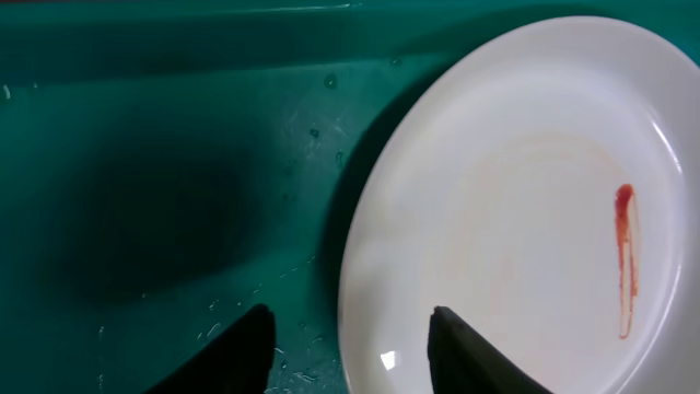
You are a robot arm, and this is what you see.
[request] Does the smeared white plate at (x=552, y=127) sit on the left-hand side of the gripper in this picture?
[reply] No.
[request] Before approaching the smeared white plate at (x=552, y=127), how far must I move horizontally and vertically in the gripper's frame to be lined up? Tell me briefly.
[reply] You'd move 8.3 cm to the right and 3.4 cm up.
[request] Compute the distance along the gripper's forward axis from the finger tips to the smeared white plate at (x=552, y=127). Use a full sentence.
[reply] In the gripper's forward direction, the gap from the tips to the smeared white plate at (x=552, y=127) measures 7.3 cm.
